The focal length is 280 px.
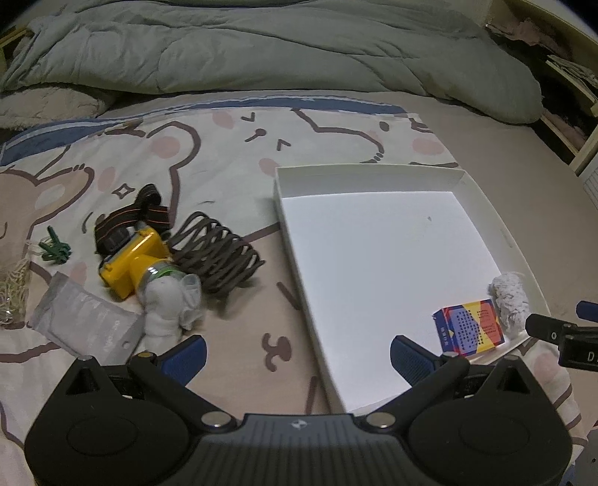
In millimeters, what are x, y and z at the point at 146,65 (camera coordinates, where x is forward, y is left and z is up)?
(408, 327, 446)

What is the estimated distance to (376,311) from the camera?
287mm

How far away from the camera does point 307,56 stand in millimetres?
513

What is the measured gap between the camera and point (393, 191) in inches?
15.27

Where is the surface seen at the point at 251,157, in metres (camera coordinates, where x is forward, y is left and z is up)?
(0.381, 0.068, 0.169)

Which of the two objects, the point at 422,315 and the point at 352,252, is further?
the point at 352,252

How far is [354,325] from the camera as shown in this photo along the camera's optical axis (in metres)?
0.278

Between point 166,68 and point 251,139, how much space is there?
0.322m

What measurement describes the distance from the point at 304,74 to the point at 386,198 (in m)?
0.402

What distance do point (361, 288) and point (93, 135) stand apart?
1.687ft

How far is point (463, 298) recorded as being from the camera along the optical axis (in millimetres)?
310

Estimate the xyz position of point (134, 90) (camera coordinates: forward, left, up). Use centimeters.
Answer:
(44.6, 36.9, 41.1)

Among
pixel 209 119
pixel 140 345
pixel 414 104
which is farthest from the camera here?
pixel 414 104

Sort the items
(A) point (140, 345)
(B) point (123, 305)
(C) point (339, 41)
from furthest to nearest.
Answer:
(C) point (339, 41), (B) point (123, 305), (A) point (140, 345)

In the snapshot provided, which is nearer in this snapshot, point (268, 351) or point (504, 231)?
point (268, 351)

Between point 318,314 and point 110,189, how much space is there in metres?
0.340

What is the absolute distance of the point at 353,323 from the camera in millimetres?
279

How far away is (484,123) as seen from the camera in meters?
0.670

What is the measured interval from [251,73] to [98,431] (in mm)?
665

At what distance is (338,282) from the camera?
30.1cm

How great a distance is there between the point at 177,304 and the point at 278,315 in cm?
10.0

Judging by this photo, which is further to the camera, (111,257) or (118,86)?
(118,86)

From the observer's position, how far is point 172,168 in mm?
352
